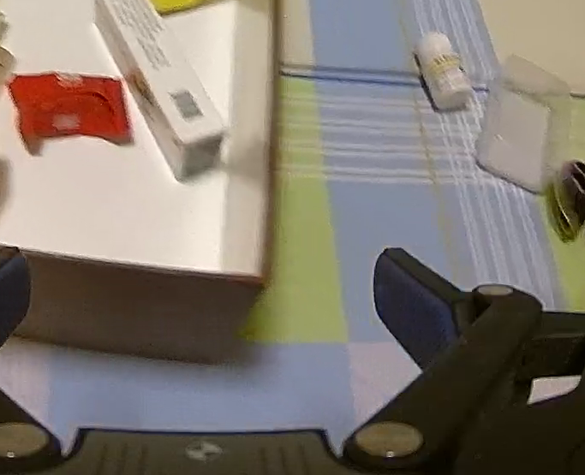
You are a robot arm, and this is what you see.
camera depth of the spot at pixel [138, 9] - 33.3 centimetres
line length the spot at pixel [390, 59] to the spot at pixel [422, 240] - 13.3 centimetres
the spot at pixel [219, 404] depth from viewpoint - 29.7 centimetres
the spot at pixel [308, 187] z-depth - 36.1 centimetres
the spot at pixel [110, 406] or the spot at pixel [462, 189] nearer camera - The spot at pixel [110, 406]
